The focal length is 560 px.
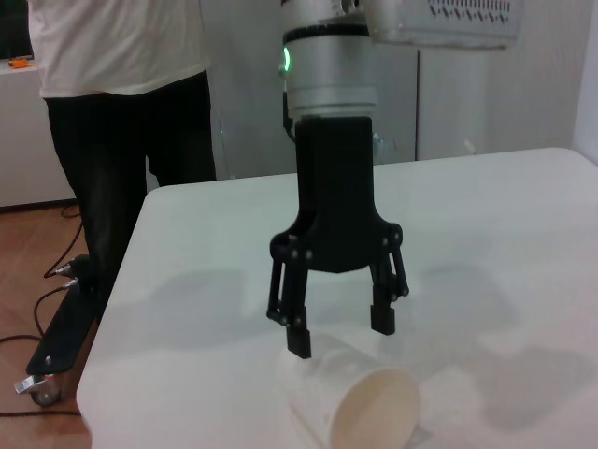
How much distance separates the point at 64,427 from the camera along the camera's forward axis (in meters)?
1.394

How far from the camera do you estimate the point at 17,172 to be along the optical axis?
2158mm

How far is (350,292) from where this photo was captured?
535 mm

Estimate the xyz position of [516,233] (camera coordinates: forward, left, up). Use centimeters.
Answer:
(61.6, -22.8, -0.8)

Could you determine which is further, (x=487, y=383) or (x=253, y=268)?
(x=253, y=268)

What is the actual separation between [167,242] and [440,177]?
0.359 metres

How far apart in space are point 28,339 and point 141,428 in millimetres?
1452

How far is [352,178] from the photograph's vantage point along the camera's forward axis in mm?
314

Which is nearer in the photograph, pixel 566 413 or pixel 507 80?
pixel 566 413

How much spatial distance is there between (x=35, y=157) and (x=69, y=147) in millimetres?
1108

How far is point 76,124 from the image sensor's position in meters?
1.112

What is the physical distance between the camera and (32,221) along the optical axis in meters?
2.281

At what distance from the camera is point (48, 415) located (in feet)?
4.695

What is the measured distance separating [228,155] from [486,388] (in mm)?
1466

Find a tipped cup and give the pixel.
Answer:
(350,407)

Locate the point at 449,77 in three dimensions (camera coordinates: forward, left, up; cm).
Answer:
(136.5, -34.7, 35.7)

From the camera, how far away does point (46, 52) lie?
3.253ft
